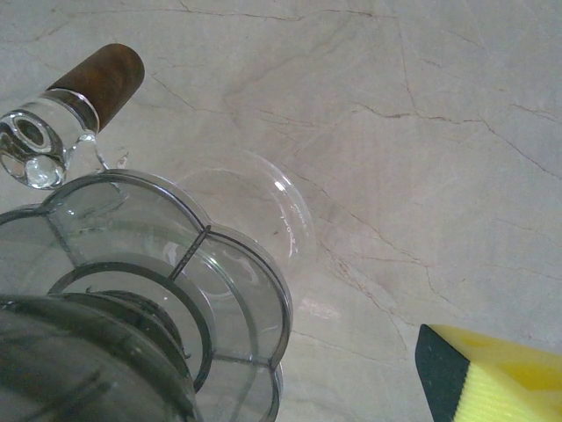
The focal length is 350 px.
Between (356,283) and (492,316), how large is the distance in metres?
0.084

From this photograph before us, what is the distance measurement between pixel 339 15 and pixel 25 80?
182 mm

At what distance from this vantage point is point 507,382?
0.203 feet

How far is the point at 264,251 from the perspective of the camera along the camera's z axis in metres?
0.210

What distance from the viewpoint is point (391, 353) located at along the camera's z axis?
0.715 feet

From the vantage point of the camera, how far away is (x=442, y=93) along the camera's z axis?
18.4 centimetres

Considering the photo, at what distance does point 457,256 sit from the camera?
0.202 metres

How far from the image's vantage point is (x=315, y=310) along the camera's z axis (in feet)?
0.707

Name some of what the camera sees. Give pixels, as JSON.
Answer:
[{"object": "clear glass dish", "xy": [255, 216]}]

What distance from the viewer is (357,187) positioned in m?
0.198

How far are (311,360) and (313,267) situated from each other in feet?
0.211

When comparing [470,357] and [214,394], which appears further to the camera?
[214,394]

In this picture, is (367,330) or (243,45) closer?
(243,45)

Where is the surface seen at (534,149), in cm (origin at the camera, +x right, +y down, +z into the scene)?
(14.0, -3.4, 18.6)

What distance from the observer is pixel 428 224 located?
0.199 metres

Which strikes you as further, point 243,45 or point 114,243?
point 243,45

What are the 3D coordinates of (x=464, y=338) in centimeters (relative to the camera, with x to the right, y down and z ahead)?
(4.4, 3.0, 8.0)

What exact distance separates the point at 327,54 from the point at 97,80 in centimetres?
11.6
